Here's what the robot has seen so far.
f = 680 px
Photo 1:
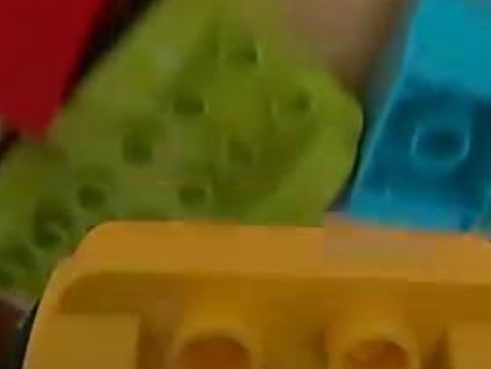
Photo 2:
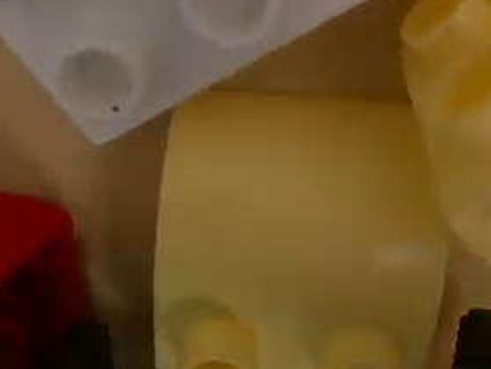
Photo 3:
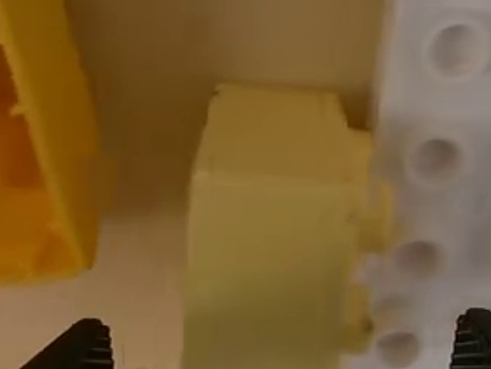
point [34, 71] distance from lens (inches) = 3.4
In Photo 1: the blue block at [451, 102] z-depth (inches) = 5.5
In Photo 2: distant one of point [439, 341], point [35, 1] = point [439, 341]
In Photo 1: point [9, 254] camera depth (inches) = 6.3
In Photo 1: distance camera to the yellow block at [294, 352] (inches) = 3.0
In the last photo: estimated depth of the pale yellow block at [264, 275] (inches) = 3.4
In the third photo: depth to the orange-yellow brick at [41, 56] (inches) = 3.6
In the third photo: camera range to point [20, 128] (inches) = 3.7
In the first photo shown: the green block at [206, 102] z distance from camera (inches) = 5.6
